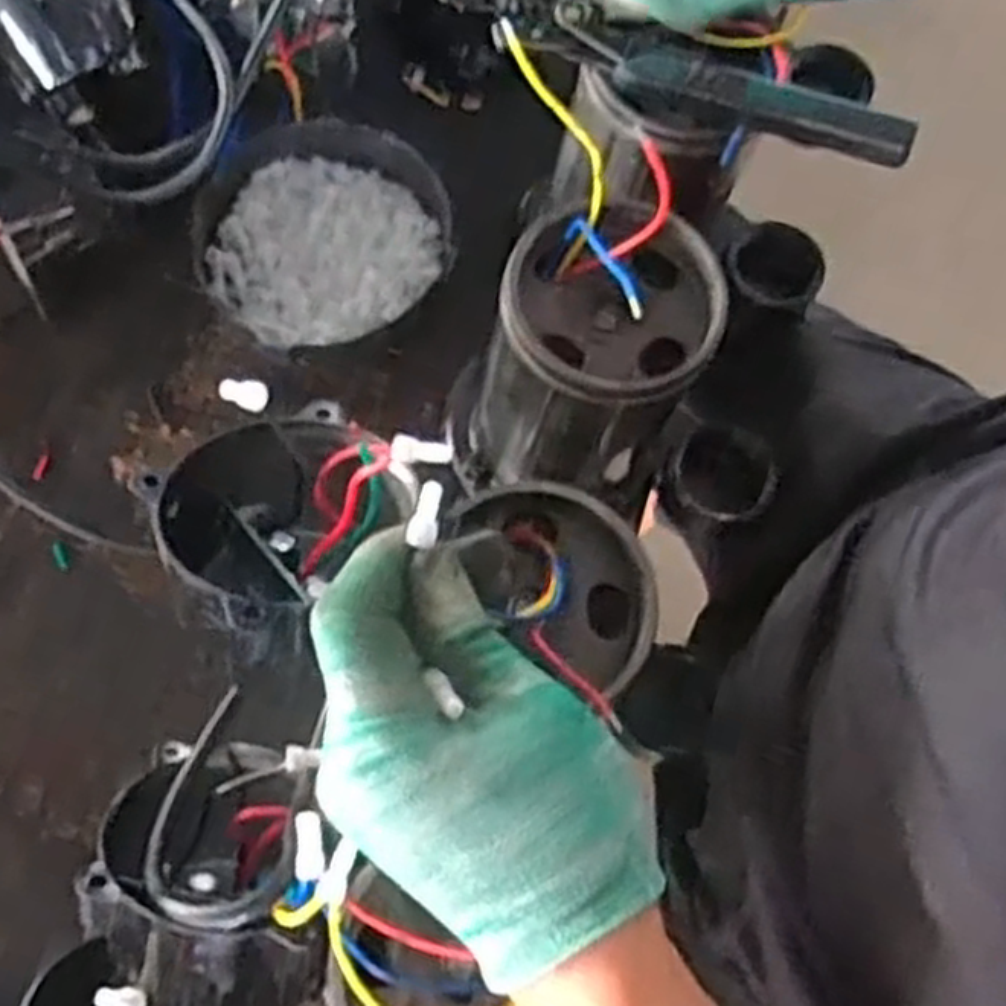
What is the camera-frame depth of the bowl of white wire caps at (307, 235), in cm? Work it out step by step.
Edge pixels: (192, 235), (454, 235)
Physical span across the view ≈ 15.5 cm
Apparent span = 454 - 192 = 262 px
Focal length ≈ 1110 px
Distance = focal length × physical span / apparent span = 1110 × 15.5 / 262 = 65.7 cm
